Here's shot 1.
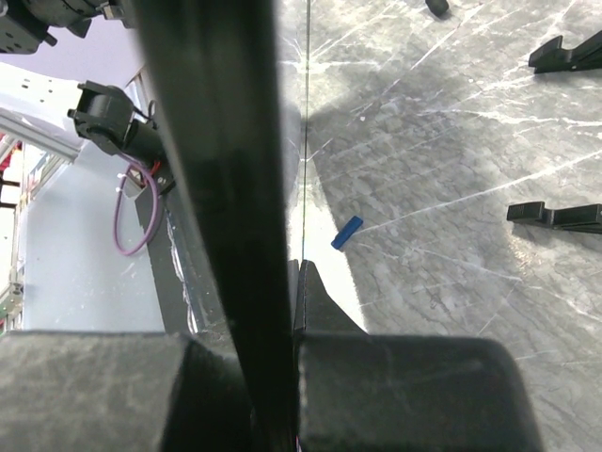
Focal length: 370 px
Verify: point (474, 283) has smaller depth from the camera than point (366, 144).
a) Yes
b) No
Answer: a
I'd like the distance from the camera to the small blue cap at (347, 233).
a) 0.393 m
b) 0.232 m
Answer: a
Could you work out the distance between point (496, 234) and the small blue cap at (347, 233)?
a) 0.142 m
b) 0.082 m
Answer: a
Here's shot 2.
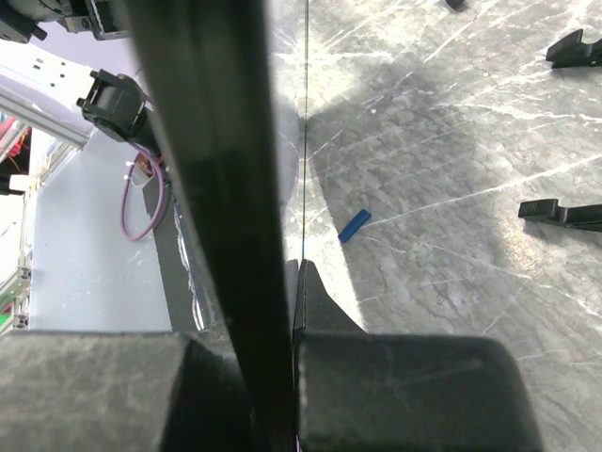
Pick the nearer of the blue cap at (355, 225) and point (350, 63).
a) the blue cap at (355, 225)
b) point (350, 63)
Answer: a
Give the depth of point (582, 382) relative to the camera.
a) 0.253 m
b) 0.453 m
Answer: a
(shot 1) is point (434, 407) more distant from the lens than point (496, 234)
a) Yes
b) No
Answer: b
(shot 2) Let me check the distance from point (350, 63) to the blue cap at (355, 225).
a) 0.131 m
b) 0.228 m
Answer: b
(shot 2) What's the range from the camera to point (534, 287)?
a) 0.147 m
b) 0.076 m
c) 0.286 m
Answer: c
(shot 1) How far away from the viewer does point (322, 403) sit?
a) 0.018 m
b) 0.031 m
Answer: b
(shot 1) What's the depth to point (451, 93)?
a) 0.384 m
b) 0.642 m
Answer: a
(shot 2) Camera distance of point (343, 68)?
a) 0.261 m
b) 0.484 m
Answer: b
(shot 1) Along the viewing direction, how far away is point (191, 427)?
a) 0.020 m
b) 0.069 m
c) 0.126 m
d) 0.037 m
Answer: d
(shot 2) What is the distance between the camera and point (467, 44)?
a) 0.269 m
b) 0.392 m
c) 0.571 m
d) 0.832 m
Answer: b
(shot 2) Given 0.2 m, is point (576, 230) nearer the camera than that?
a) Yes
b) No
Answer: b
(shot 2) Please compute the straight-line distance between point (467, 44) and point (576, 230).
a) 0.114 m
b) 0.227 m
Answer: b
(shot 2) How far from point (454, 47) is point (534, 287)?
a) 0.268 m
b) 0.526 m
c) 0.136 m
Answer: a
